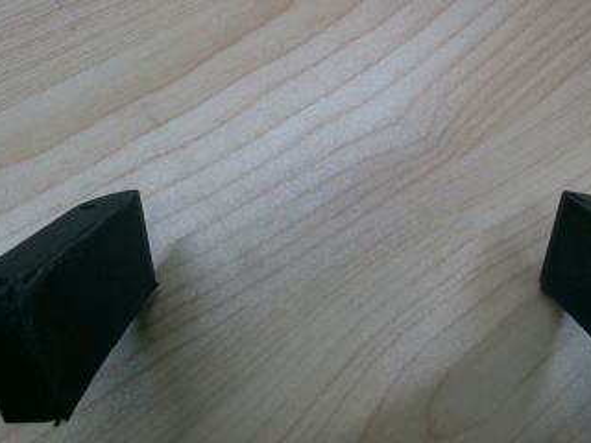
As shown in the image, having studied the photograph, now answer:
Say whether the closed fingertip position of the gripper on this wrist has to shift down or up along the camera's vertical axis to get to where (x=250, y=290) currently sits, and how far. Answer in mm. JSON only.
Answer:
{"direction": "down", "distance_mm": 22}

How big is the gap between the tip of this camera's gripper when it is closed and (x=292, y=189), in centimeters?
1.4

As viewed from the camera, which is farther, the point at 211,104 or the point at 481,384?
the point at 211,104

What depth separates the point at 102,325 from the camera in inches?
2.88

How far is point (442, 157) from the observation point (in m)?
0.111

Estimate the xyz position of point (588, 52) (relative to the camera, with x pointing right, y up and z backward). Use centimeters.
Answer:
(9.5, 5.5, -12.2)

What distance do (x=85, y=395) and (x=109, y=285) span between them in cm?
3.5

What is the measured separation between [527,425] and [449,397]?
1.8 cm

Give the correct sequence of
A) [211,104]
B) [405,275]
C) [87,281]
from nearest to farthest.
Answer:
[87,281]
[405,275]
[211,104]

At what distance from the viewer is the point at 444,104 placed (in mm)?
117

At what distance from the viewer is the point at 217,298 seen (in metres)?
0.099

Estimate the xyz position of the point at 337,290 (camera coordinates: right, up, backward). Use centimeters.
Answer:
(1.0, -1.7, -9.9)

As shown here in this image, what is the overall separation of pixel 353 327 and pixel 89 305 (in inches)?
2.20

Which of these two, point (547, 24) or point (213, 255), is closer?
point (213, 255)

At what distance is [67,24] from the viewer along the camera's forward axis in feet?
0.436

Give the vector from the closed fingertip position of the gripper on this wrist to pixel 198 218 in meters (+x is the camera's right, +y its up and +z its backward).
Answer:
(-0.038, -0.004, 0.000)

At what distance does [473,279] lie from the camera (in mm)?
98

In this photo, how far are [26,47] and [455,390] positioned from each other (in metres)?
0.157

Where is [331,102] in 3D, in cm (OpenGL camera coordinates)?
(1.1, 3.6, -11.9)

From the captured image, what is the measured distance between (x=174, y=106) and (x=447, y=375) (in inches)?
4.08

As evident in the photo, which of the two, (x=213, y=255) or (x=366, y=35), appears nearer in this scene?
(x=213, y=255)

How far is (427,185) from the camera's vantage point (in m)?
0.108

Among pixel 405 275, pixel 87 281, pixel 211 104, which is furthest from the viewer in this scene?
pixel 211 104

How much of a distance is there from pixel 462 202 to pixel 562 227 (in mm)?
31

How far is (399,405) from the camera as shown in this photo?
0.290 ft

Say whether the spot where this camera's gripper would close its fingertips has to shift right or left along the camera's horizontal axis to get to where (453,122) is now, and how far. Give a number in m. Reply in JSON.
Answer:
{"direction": "right", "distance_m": 0.034}

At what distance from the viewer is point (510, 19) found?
129mm
